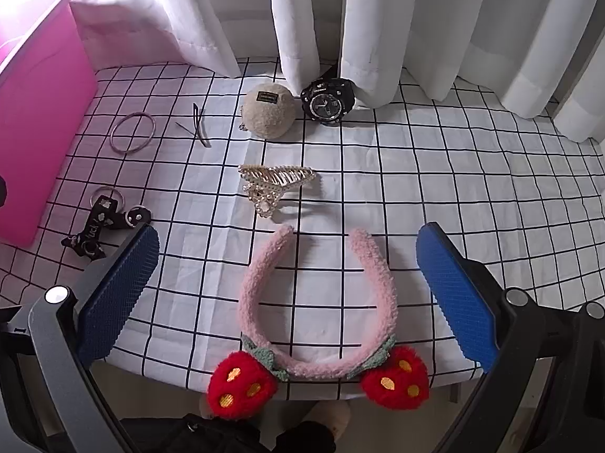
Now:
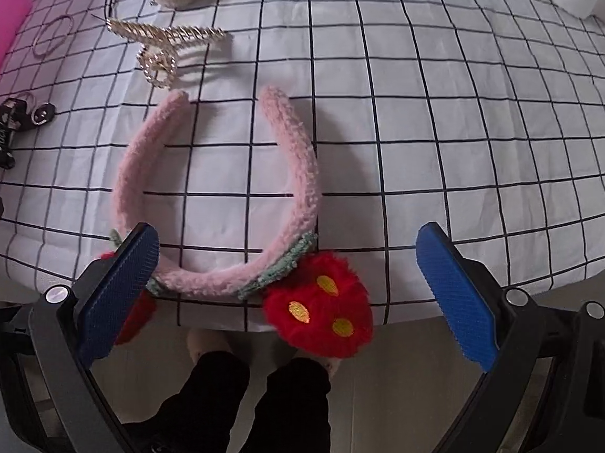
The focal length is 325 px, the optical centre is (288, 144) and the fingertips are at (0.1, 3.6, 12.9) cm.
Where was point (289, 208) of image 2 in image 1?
[376, 317]
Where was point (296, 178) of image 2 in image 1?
[382, 298]
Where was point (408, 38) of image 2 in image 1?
[451, 184]
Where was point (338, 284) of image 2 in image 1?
[411, 365]
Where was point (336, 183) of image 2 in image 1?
[402, 298]
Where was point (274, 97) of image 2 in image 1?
[365, 239]
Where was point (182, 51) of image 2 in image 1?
[286, 190]
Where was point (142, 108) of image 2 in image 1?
[249, 232]
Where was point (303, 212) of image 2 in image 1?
[389, 322]
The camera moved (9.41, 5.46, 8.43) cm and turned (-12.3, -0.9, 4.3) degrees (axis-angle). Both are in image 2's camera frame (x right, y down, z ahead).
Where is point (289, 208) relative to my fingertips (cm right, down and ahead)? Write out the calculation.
Match in image 1: (376, 317)
Lens distortion: too large to triangulate
Depth ≈ 21.8 cm
Right of the camera = (x - centre x) * depth / focal length = (289 - 288) * 21.8 / 325 = 0.1 cm
Down from the camera = (y - centre y) * depth / focal length = (208 - 144) * 21.8 / 325 = 4.3 cm
Offset = (right, down, depth) - fingertips = (0.1, 4.3, 21.8) - (0.1, 3.6, 12.9) = (0.0, 0.7, 8.9) cm
Between the fingers? no
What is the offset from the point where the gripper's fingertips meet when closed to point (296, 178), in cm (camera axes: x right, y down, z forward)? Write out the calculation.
Match in image 1: (382, 298)
Lens distortion: too large to triangulate
Depth ≈ 20.2 cm
Right of the camera = (x - centre x) * depth / focal length = (296 - 288) * 20.2 / 325 = 0.5 cm
Down from the camera = (y - centre y) * depth / focal length = (178 - 144) * 20.2 / 325 = 2.1 cm
Offset = (right, down, depth) - fingertips = (0.5, 2.1, 20.2) - (0.1, 3.6, 12.9) = (0.4, -1.5, 7.3) cm
Between the fingers? no
